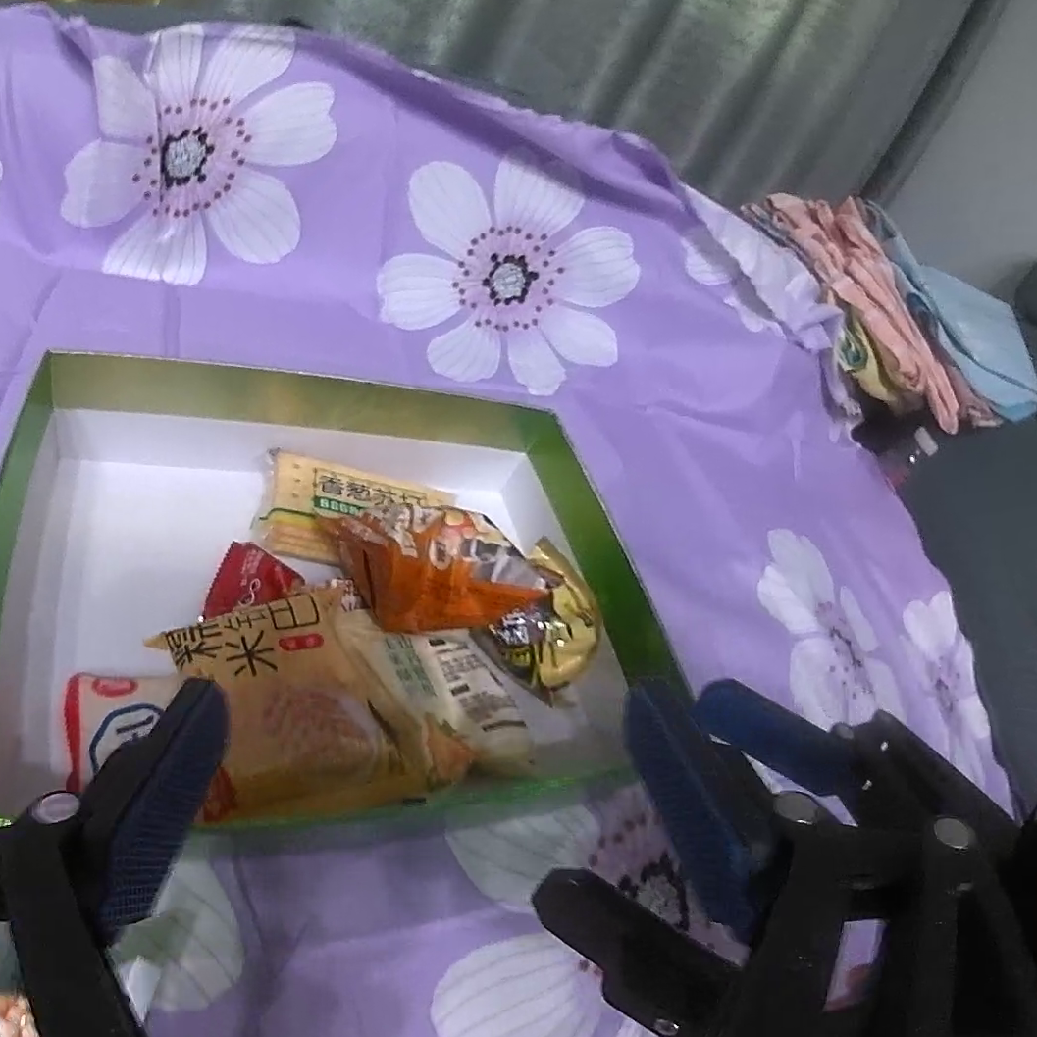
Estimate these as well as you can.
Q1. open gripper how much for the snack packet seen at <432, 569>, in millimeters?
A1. 50 millimeters

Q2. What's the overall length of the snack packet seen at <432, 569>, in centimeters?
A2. 7.1 centimeters

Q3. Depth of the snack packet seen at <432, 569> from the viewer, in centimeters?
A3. 23.7 centimeters

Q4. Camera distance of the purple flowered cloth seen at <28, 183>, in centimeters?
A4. 34.9 centimeters

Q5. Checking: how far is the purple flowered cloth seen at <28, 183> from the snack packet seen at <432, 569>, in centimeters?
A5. 44.5 centimeters

